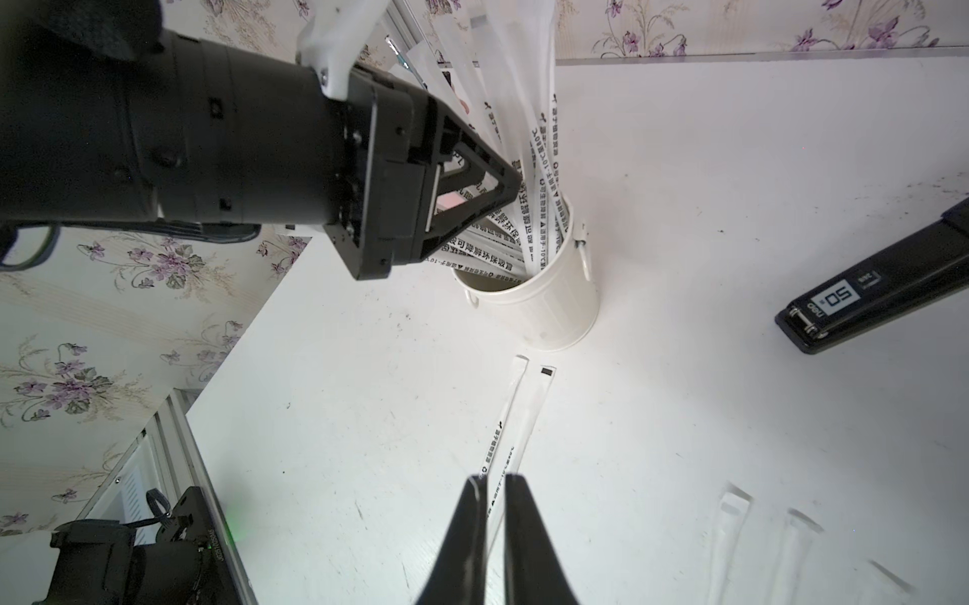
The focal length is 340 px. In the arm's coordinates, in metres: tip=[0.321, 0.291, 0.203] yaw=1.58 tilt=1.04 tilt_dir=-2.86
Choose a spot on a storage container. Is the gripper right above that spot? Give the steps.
Storage container: pixel (551, 309)
Going straight down, the gripper lands at: (601, 502)
Offset right in the picture: about -0.008 m
Offset up in the picture: about 0.116 m
Picture right, in the arm's axes = (cos(yaw), sin(yaw)) = (cos(1.58), sin(1.58)) = (-0.009, 1.000)
Picture up, in the arm's axes = (-sin(yaw), cos(yaw)) = (-1.000, -0.009)
Move = offset right * picture right + offset up * picture up = -0.008 * (-0.009, 1.000) + 0.116 * (-1.000, -0.009) = (-0.116, -0.009) m
Goal = tip + move = (0.321, 0.291) + (-0.116, -0.009) = (0.205, 0.282) m
Length of the move = sqrt((-0.116)^2 + (-0.009)^2) = 0.116 m
Lined up (within 0.02 m)? 0.116 >= 0.02, so no
